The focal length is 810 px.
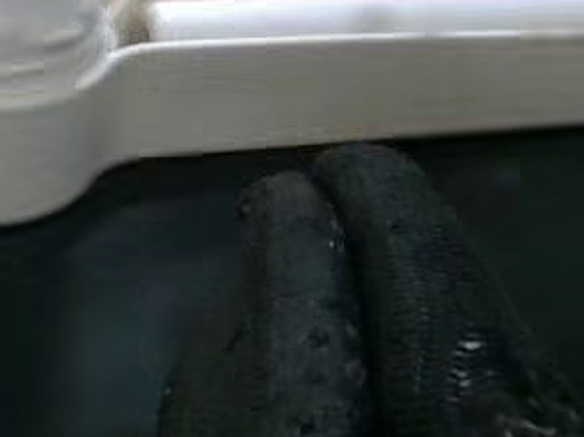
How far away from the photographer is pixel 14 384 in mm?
158

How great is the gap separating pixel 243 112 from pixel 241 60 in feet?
0.055

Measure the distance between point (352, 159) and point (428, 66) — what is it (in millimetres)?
139

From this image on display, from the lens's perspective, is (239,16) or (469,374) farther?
(239,16)

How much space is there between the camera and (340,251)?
2.88 inches

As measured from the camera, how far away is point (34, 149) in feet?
0.582

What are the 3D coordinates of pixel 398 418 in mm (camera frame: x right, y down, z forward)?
(8, 14, 60)

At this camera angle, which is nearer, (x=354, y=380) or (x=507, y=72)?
(x=354, y=380)

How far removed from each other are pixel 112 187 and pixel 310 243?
0.137 meters

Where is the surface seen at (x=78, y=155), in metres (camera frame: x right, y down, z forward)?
(-0.051, -0.015, 0.189)

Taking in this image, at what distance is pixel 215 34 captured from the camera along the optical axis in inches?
7.68

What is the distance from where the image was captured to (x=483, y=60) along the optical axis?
22.6cm

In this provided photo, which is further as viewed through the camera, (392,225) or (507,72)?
(507,72)

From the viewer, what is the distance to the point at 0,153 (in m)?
0.172

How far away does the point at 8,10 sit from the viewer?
158 mm

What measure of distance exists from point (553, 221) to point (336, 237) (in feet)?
0.560

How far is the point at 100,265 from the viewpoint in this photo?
18.4cm

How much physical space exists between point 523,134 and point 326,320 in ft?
0.687

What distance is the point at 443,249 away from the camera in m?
0.071

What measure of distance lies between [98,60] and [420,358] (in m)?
0.139

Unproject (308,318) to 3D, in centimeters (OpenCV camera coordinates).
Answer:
(0.1, 0.8, 6.5)
